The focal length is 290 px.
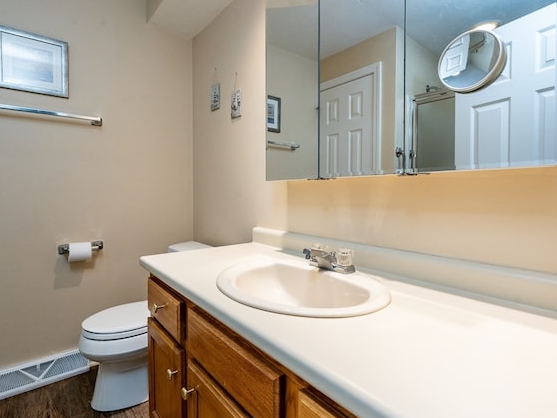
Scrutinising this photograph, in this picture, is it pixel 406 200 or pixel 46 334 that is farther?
pixel 46 334

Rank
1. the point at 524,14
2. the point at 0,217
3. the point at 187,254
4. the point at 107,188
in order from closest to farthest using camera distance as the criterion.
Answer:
the point at 524,14 < the point at 187,254 < the point at 0,217 < the point at 107,188

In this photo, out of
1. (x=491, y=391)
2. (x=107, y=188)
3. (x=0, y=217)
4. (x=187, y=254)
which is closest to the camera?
(x=491, y=391)

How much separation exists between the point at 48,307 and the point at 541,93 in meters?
2.25

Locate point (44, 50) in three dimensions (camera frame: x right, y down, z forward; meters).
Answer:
(-1.25, -0.85, 1.56)

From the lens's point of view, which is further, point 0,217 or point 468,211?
point 0,217

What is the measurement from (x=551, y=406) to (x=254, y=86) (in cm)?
149

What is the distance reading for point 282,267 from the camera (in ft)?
3.30

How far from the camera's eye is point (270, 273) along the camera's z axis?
3.30 ft

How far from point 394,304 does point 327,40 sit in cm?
99

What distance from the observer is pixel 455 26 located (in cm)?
75

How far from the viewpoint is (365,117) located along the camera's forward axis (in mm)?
979

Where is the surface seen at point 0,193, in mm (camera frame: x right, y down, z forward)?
(-1416, -79, 1481)

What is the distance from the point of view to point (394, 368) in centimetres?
41

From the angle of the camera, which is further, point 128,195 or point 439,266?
point 128,195

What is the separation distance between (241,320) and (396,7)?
39.2 inches

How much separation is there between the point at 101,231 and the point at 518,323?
196 cm

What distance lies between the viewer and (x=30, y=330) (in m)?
1.58

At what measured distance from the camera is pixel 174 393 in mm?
948

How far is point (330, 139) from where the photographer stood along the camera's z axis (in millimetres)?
1105

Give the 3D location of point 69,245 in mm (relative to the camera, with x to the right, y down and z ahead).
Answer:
(-1176, 206, 1634)

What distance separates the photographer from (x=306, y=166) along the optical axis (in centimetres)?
120

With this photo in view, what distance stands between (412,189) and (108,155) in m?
1.73
